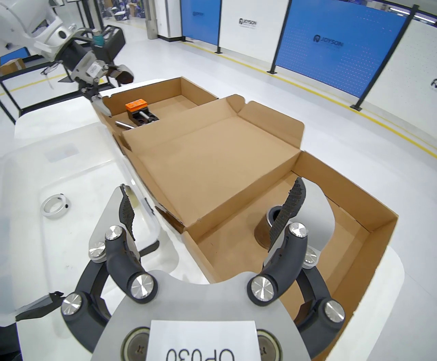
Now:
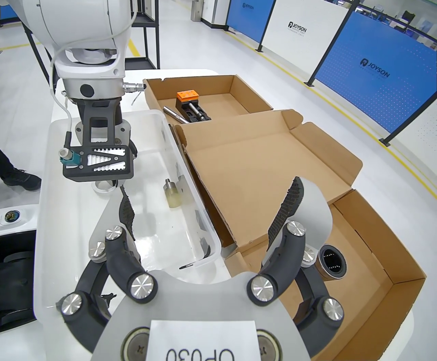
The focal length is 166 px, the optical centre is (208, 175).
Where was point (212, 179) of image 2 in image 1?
[160, 173]
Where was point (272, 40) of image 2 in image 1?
[228, 39]
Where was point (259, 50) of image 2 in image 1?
[218, 51]
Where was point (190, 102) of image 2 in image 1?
[140, 111]
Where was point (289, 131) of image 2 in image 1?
[236, 114]
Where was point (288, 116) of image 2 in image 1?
[232, 100]
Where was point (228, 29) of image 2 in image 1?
[185, 39]
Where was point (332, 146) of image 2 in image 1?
[275, 117]
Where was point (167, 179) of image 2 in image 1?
[122, 184]
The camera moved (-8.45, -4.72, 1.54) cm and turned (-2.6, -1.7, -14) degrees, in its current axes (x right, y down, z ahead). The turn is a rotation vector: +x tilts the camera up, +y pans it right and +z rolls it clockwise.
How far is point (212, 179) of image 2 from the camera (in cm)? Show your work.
Same point in image 1: (160, 173)
Lens distortion: small
Without the rotation = (160, 173) rotated by (2.6, 1.7, 14) degrees = (168, 155)
Shift in x = 168 − 212 = -44 px
Pixels from centre = 168 − 208 = -40 px
Depth = (focal length × move right − pixels from centre × move ahead) ÷ shift = (166 × (-8.45) − (-40) × 1.54) ÷ (-44) = (-1402.7 − (-61.6)) ÷ (-44) = -1341.1 ÷ (-44) = 30.5 cm
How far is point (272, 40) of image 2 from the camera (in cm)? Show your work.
Same point in image 1: (228, 39)
Lens distortion: too large to triangulate
Estimated depth ≈ 293.9 cm
